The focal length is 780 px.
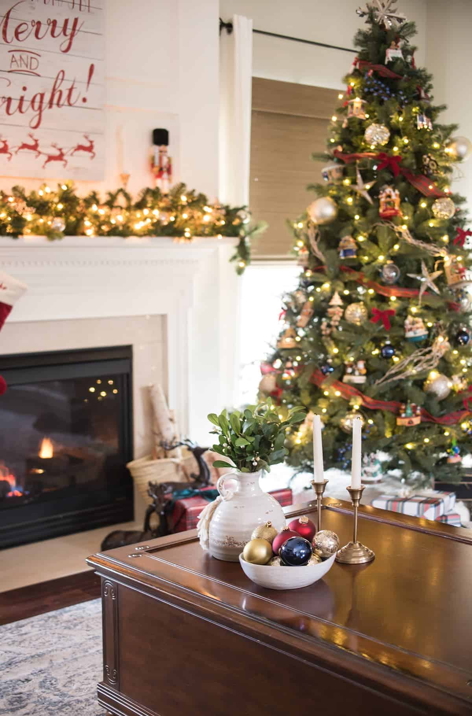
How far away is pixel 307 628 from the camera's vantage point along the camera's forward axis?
1.54 meters

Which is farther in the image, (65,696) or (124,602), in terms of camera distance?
(65,696)

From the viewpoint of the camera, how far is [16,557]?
364 centimetres

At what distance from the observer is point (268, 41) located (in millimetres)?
4715

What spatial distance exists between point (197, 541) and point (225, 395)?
2510mm

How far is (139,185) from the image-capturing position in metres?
3.97

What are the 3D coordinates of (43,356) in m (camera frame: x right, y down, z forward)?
(-0.92, -0.01, 3.73)

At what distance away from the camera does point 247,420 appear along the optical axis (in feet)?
6.45

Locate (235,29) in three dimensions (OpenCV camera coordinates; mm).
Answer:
(-1, -1869, 4414)

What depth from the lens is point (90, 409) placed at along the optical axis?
3969 millimetres

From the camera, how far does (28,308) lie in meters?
3.61

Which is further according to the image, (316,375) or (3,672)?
(316,375)

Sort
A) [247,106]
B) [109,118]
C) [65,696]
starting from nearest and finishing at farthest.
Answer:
[65,696] < [109,118] < [247,106]

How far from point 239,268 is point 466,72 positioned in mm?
2251

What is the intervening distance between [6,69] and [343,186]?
1.63 meters

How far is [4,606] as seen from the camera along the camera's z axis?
307 centimetres

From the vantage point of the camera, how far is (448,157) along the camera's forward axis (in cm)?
365

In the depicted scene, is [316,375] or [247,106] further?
[247,106]

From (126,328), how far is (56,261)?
555 mm

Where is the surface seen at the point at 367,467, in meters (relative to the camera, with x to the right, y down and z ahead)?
(0.63, 0.53, 3.74)

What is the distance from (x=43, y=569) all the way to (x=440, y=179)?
2.56 metres

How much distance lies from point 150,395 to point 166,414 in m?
0.14

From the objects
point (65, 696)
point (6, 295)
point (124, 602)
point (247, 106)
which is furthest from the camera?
point (247, 106)
